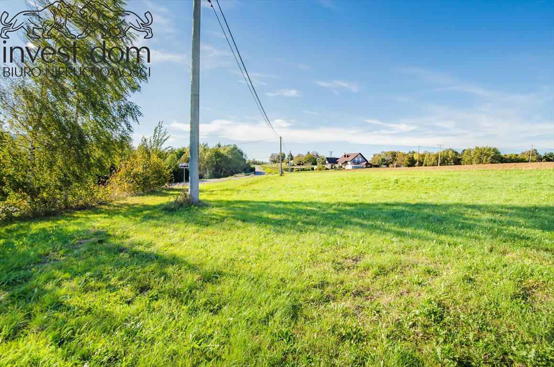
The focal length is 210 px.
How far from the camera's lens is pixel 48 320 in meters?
2.01

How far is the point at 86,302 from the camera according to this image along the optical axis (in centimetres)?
228

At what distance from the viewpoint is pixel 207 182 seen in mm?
31781

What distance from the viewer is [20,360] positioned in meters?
1.56

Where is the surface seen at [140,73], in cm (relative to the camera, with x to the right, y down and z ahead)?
(-683, -548, 1025)

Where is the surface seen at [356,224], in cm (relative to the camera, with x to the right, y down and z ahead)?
(213, 110, 551)

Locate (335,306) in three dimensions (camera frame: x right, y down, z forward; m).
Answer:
(0.67, 1.39, 2.32)

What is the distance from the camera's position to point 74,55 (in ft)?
27.4

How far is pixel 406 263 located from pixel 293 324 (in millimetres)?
2291

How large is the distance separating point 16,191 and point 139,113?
545 cm

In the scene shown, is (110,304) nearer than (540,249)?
Yes

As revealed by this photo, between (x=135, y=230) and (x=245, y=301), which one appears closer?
(x=245, y=301)

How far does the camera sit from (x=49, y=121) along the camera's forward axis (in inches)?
297

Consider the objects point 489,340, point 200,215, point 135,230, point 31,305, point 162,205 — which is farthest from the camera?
point 162,205

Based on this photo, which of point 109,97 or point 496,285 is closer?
point 496,285

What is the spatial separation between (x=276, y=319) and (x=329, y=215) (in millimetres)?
4741

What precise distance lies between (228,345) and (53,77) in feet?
37.6

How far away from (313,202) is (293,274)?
608cm

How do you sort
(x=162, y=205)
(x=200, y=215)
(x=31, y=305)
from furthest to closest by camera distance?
(x=162, y=205) → (x=200, y=215) → (x=31, y=305)

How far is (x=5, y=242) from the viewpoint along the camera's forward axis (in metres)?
4.20

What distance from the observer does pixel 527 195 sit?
28.6 ft

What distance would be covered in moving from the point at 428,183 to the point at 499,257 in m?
12.5

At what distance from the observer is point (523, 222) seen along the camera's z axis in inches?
204
